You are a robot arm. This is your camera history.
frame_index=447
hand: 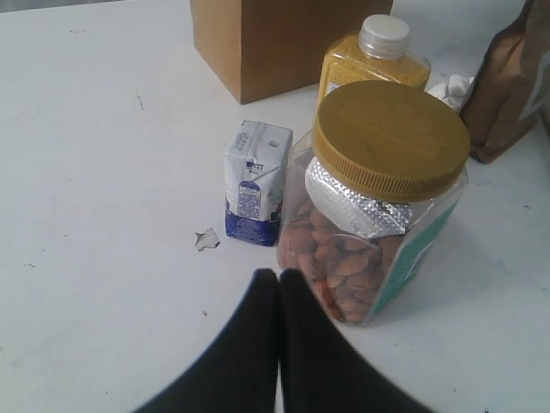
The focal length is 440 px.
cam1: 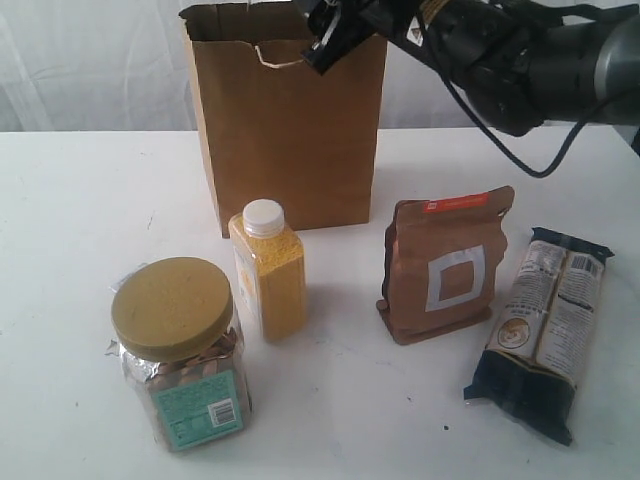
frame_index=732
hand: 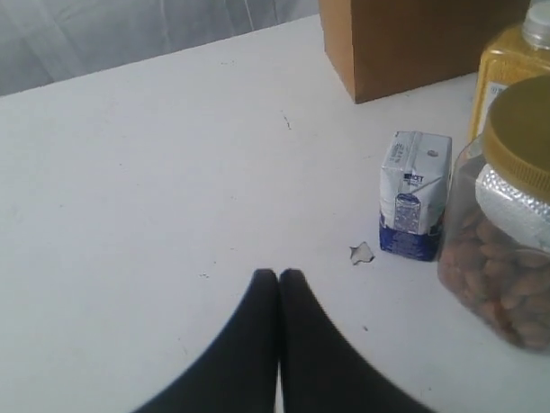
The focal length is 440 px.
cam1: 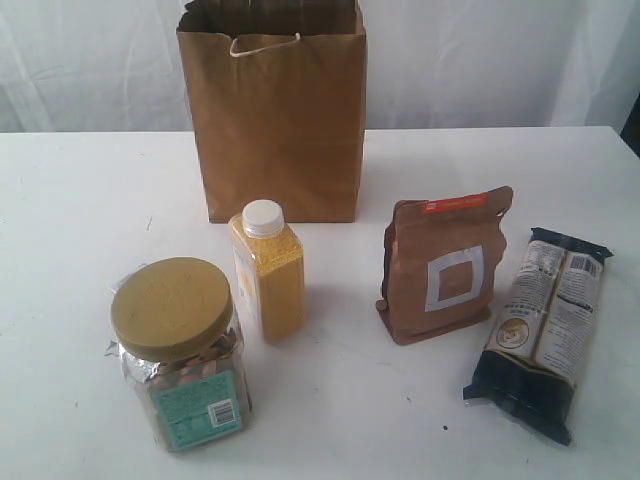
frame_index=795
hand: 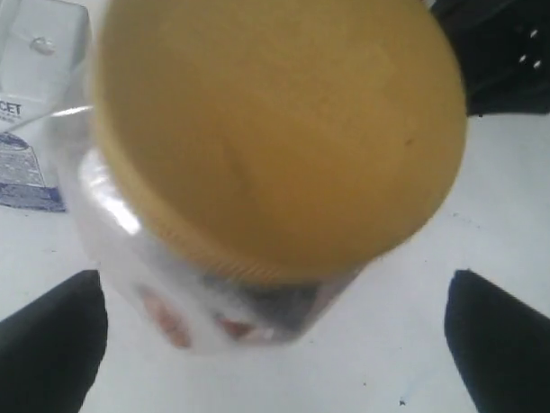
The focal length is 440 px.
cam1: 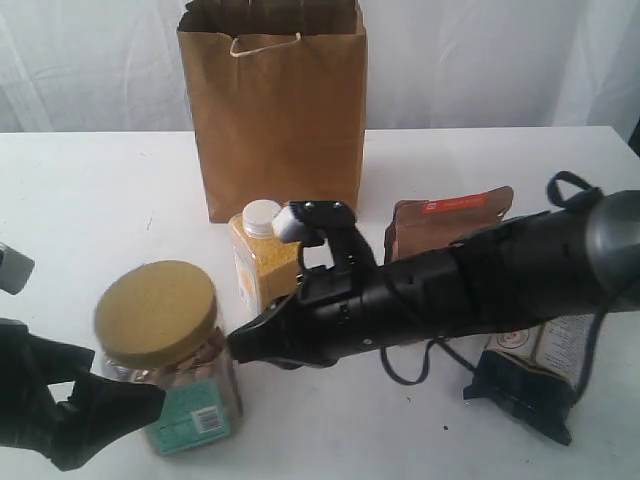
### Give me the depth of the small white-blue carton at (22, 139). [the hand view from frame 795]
Roughly 15.8 cm from the viewpoint.

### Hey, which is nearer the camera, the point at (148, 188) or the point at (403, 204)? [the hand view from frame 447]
Closer: the point at (403, 204)

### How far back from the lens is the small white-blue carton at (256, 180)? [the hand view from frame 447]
Looks like 32.6 cm.

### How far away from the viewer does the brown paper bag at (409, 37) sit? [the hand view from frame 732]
The depth is 45.6 cm.

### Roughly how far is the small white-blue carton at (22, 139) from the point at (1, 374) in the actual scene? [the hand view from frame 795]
Estimated: 10.6 cm.

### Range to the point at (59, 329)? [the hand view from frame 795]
It's roughly 9.6 cm from the lens.

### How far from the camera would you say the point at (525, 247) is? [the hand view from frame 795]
Looks like 31.7 cm.

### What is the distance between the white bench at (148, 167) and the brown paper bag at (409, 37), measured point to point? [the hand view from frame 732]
roughly 31.9 cm

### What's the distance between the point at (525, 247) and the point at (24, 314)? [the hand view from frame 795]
About 31.9 cm, straight-line.

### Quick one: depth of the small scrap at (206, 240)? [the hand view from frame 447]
It's roughly 38.4 cm from the lens.

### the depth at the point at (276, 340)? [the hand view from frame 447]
About 9.1 cm.

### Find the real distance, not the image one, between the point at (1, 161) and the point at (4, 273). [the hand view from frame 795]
About 6.3 cm, straight-line.

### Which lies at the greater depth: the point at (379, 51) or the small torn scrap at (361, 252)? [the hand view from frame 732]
Farther: the point at (379, 51)

